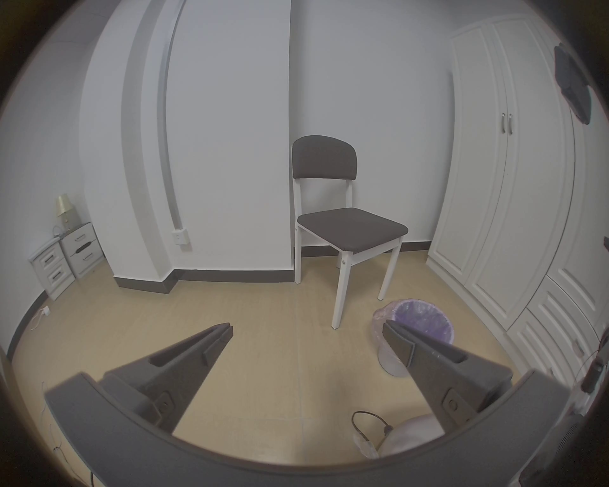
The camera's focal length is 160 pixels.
Query: Looking at this photo, what's the depth of the point at column 290, row 234?
1) 85 cm
2) 45 cm
Result: 1
Query: Is the point at column 362, row 193 nearer to the camera than the point at column 342, row 274, or the other way round?
1) the point at column 342, row 274
2) the point at column 362, row 193
Result: 1
Query: Checking: how far is the point at column 249, row 121 from my camera right now?
1) 115 cm
2) 60 cm
Result: 2
Query: please estimate depth for the point at column 202, row 303
1) 79 cm
2) 17 cm
3) 173 cm
4) 36 cm
Result: 1
